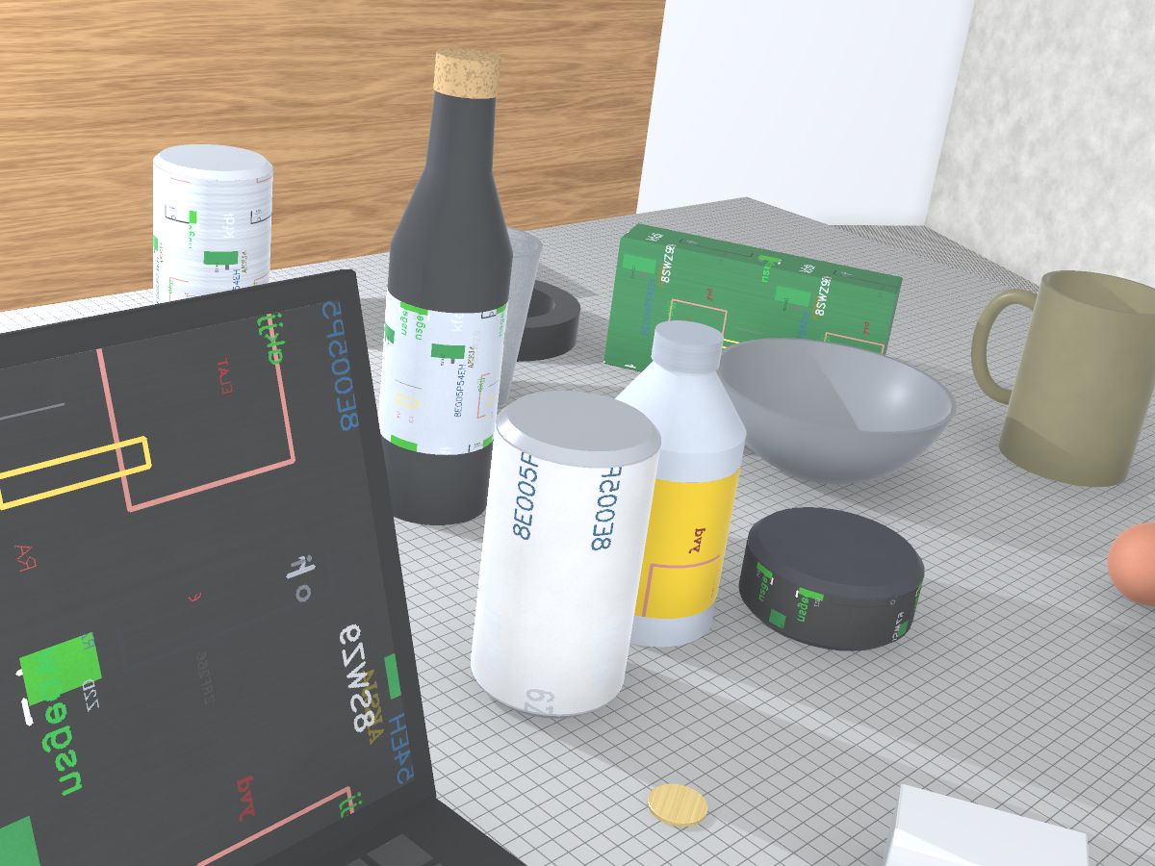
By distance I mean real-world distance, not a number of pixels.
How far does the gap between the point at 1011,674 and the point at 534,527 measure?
0.256 metres

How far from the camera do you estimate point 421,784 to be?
20.01 inches

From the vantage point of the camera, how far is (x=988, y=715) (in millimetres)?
624

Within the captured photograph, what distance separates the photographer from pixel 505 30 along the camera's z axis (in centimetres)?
132.9

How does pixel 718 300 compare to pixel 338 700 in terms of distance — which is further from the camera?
pixel 718 300

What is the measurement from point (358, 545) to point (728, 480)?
0.198m

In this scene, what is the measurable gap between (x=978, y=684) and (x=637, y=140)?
0.976m

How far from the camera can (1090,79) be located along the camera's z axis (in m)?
4.078

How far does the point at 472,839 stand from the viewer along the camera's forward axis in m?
0.493

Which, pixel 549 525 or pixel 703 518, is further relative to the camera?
pixel 703 518

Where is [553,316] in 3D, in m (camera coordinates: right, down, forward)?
(-0.016, -0.079, 0.962)

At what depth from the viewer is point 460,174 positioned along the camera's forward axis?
2.174 ft

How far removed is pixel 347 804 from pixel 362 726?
0.026 meters

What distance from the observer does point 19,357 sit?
1.287ft

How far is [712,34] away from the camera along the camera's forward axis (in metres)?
4.246

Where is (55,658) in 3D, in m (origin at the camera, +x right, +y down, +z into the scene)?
(-0.148, 0.064, 0.403)

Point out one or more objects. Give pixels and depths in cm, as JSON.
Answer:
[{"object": "can", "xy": [210, 220], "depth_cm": 88.1}, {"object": "bowl", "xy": [834, 400], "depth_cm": 89.3}]

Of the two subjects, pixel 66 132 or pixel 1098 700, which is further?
pixel 66 132
